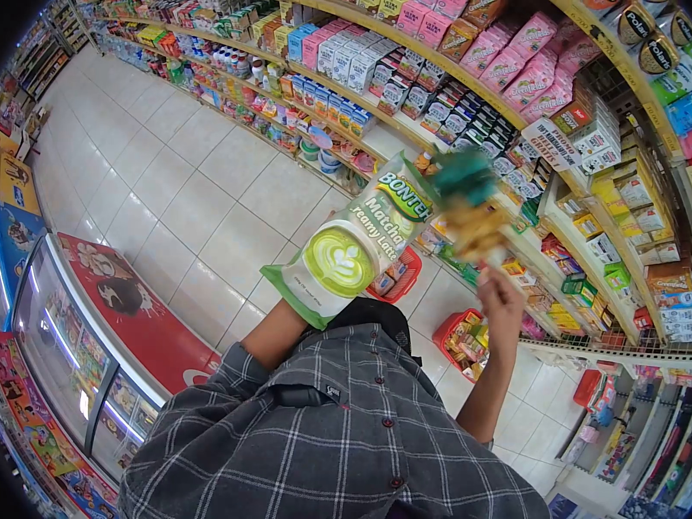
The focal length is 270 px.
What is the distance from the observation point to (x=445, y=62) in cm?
39.9

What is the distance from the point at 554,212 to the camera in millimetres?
555

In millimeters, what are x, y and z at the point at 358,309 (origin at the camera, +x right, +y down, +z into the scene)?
(24, 95, 495)

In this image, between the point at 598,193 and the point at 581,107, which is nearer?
the point at 581,107

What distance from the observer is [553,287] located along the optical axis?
763 mm

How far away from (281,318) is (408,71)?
2.063ft

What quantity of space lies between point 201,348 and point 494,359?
108.2cm

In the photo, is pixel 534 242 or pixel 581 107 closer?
pixel 581 107

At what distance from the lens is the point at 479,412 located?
33.3 centimetres

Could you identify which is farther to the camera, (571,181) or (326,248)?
(571,181)

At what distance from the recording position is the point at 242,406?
0.20 metres

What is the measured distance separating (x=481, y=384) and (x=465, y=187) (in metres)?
0.30

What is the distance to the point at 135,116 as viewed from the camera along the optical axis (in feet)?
3.99

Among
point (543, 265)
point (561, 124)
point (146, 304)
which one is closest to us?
point (561, 124)

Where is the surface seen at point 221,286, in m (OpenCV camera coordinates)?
(-0.636, 0.133, 1.247)

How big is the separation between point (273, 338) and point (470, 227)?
1.022 ft

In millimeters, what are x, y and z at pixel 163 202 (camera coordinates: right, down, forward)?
(-1033, -322, 1218)

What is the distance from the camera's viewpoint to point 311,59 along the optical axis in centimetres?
60.6

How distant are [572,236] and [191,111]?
199.2cm

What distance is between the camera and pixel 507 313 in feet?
1.05

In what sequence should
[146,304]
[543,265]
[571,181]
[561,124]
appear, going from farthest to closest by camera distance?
[146,304] → [543,265] → [571,181] → [561,124]

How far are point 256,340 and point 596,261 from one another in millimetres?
927

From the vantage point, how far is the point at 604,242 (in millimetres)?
496
